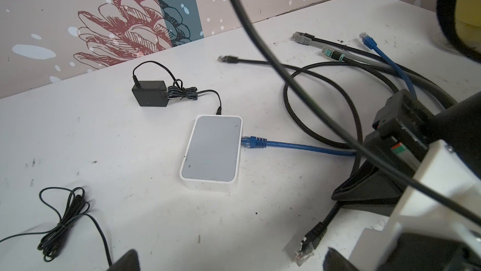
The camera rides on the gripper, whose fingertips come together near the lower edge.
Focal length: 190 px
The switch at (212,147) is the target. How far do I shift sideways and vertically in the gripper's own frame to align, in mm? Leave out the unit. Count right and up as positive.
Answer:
-20, -22
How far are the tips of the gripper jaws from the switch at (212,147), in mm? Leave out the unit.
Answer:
164
